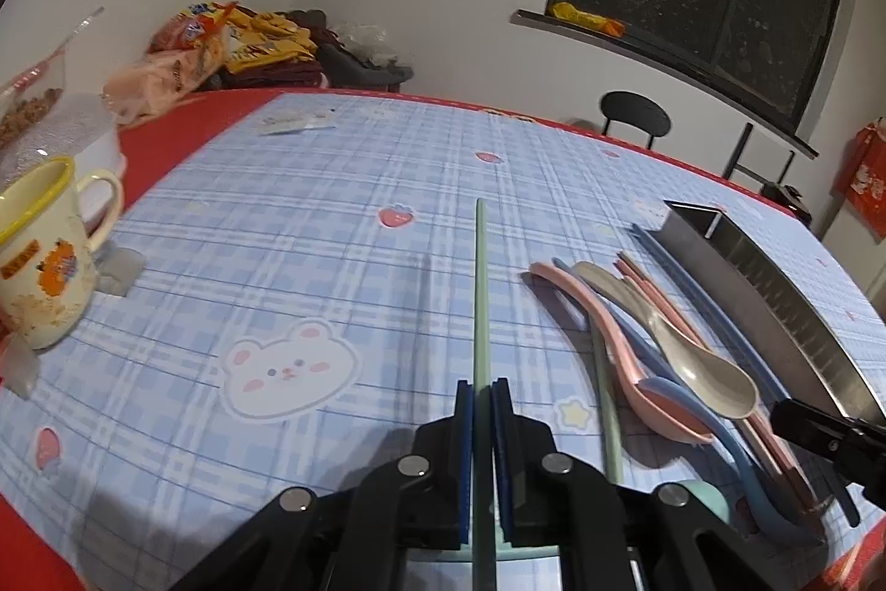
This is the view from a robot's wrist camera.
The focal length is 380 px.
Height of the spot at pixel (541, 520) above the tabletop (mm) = 68
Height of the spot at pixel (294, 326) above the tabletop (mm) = 0
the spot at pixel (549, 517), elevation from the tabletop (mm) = 68
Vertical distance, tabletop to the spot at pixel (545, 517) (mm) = 68
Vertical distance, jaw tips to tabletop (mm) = 30
